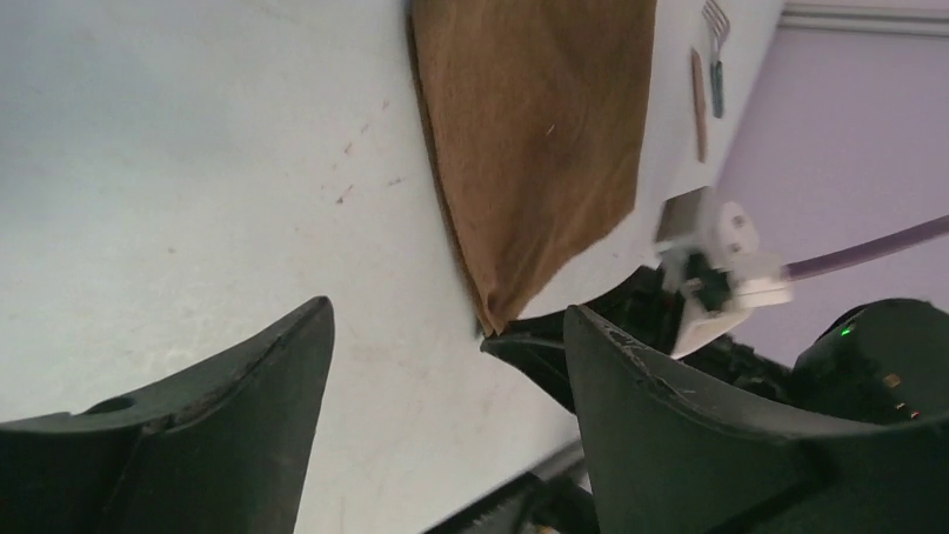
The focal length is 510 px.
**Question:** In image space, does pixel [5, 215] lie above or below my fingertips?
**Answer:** above

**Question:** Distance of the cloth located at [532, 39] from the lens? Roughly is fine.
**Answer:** 0.28m

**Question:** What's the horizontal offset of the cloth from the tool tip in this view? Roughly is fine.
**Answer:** right 0.05m

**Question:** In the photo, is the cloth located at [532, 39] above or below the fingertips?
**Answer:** above

